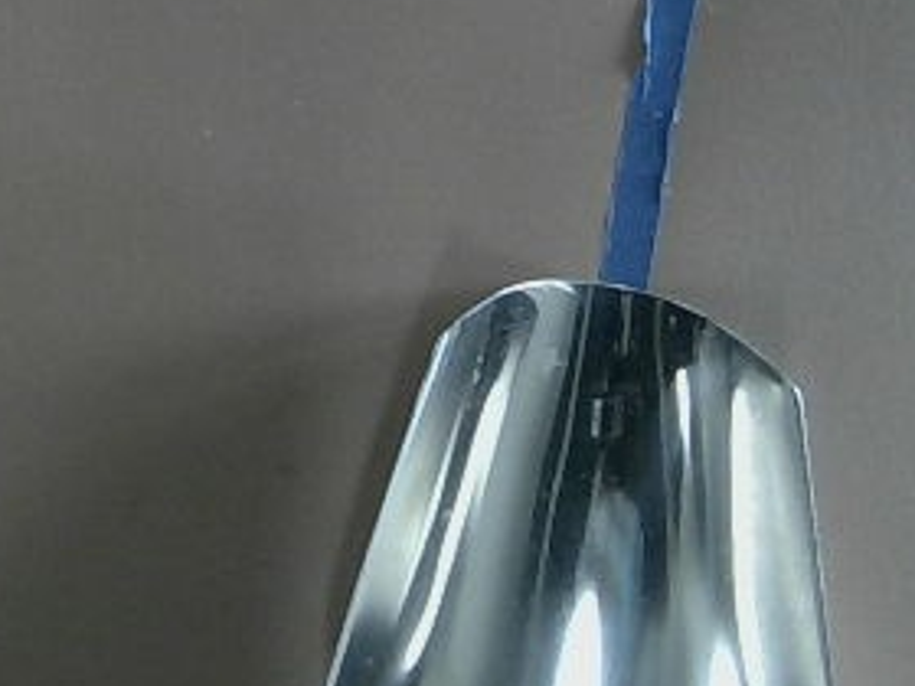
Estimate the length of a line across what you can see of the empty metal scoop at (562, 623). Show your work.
Actual size ~ 9.2 cm
Edges: (344, 623), (825, 623)
Size in pixels = 825 - 344 = 481 px
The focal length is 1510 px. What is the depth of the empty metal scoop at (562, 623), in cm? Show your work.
Depth = focal length * actual size / size in pixels = 1510 * 9.2 / 481 = 28.9 cm
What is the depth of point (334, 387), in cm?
31.5
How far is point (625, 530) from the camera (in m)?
0.286
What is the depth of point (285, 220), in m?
0.315
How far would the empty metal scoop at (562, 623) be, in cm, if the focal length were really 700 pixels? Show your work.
Depth = focal length * actual size / size in pixels = 700 * 9.2 / 481 = 13.4 cm
